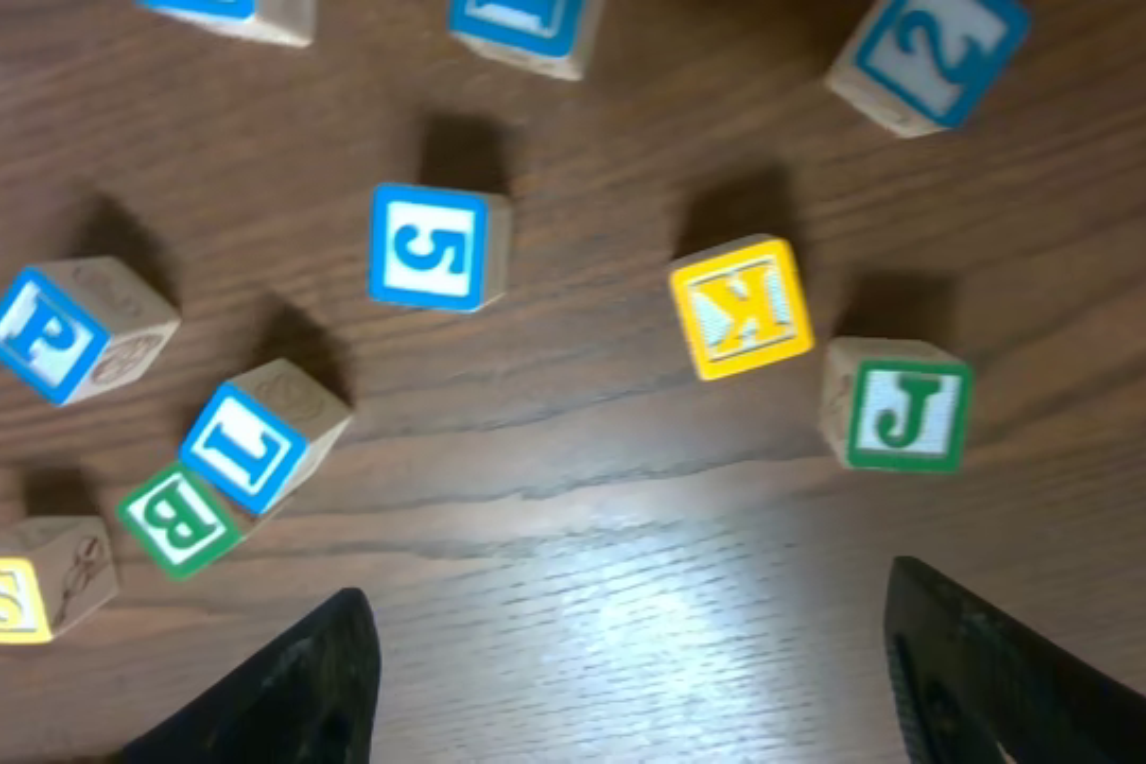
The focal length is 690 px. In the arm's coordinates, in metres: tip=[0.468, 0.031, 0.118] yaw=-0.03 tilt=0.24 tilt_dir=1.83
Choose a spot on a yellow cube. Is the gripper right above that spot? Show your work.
Yellow cube: pixel (735, 283)
Spot straight below the gripper: (638, 412)
Error right in the picture ≈ 0.025 m
Error up in the picture ≈ 0.043 m
Picture right, in the arm's axes = (cos(yaw), sin(yaw)) = (cos(-0.03), sin(-0.03)) = (1.000, -0.030)
Picture up, in the arm's axes = (-sin(yaw), cos(yaw)) = (0.030, 1.000)
Move = error right × picture right + error up × picture up = 0.025 × (1.000, -0.030) + 0.043 × (0.030, 1.000) = (0.026, 0.042) m
Target = tip + move = (0.468, 0.031) + (0.026, 0.042) = (0.494, 0.073) m
Length of the move = √(0.026² + 0.042²) = 0.049 m
Lined up (within 0.02 m)? 0.049 ≥ 0.02, so no
